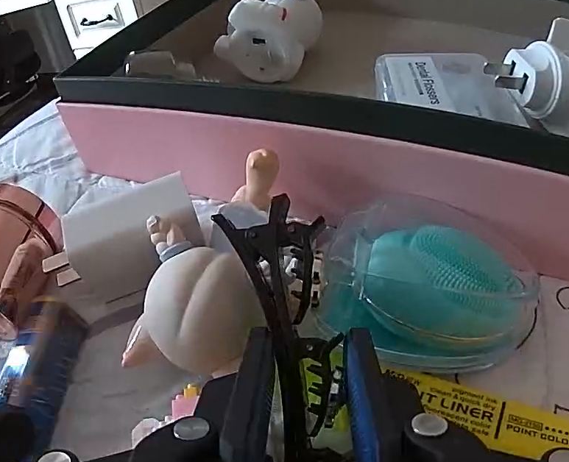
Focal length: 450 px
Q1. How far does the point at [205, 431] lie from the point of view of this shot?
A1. 7.8 centimetres

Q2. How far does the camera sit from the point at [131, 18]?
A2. 96.8 centimetres

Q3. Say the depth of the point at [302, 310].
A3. 12.0 centimetres

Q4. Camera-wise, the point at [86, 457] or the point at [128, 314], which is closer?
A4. the point at [86, 457]

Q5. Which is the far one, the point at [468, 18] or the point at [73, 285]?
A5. the point at [468, 18]

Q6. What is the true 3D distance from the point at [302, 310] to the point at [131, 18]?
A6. 107.1 centimetres

